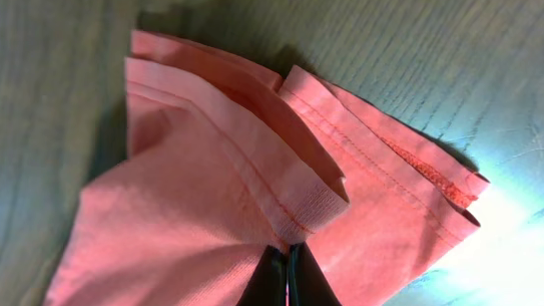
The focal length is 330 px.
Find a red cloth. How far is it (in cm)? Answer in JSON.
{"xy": [210, 202], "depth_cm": 17.7}
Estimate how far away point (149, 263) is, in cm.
20.8
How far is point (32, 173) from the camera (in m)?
0.216
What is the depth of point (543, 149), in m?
0.178
